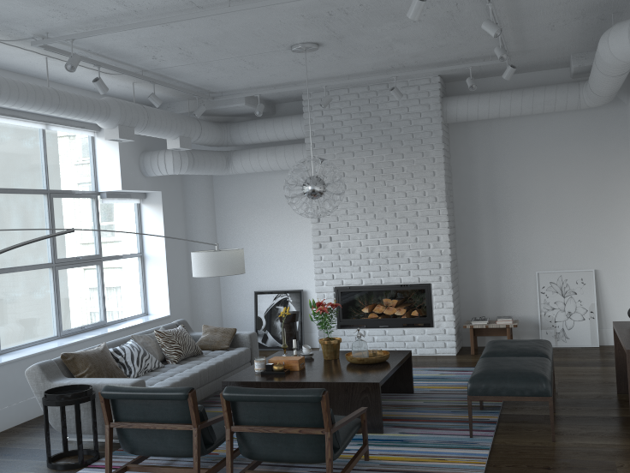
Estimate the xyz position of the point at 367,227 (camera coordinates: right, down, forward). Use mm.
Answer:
(624, -107, 9072)

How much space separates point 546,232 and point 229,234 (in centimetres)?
405

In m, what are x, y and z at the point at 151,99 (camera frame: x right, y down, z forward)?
(-1.63, -1.36, 7.49)

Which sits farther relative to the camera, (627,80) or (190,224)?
(190,224)

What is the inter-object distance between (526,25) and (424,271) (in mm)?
3190

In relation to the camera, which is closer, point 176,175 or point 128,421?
point 128,421

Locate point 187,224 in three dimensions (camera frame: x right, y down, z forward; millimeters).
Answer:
(-1704, -155, 10106)

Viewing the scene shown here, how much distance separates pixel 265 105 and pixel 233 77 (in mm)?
1668

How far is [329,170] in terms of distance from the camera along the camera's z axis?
21.8 ft

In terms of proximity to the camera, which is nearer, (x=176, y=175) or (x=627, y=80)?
(x=627, y=80)

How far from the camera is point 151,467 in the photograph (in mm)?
4890

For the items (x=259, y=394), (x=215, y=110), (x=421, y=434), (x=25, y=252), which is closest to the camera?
(x=259, y=394)

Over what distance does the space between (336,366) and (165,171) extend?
372cm

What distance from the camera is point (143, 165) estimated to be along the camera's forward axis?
9034 millimetres

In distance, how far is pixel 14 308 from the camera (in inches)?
946

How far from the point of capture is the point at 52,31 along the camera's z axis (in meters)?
5.69

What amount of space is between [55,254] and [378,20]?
4186mm

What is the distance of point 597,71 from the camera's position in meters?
6.67

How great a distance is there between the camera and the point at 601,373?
747cm

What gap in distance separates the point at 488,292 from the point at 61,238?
20.6 m

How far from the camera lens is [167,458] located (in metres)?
5.44

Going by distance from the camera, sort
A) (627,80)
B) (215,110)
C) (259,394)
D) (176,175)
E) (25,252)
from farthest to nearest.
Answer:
(25,252), (176,175), (215,110), (627,80), (259,394)

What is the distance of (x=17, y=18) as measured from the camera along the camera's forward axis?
208 inches
